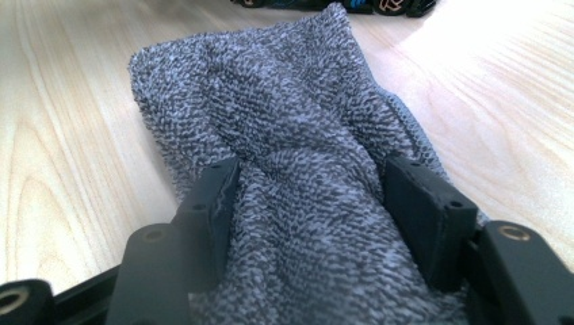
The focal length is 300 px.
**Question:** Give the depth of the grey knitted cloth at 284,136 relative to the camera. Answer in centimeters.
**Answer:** 9.9

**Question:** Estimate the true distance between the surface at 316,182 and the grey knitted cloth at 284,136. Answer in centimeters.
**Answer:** 2.0

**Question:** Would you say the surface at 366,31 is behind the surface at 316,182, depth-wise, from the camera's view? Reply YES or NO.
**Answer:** YES

